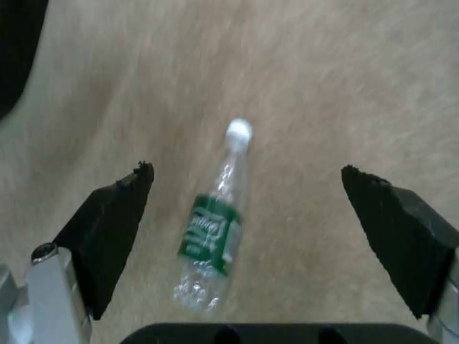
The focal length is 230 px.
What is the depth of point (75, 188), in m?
0.32
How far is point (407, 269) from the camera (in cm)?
8.2
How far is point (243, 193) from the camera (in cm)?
30.4
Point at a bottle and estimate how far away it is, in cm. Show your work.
Pixel: (208, 250)
Endpoints: (192, 207), (242, 220)
Apparent span = sqrt((242 - 192)**2 + (220 - 207)**2) = 52 px
Real span ~ 5.5 cm
Distance from the camera = focal length * real span / apparent span = 230 * 5.5 / 52 = 24.3 cm
